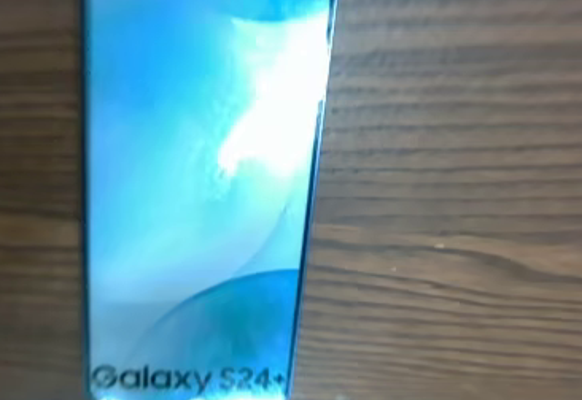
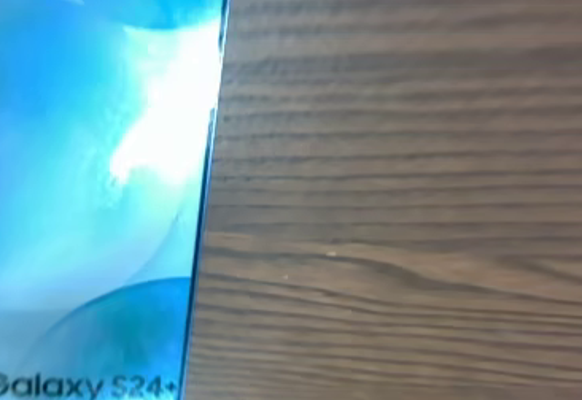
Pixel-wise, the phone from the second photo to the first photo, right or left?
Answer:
Right.
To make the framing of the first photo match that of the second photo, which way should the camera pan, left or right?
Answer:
Right.
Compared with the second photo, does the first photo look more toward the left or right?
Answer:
Left.
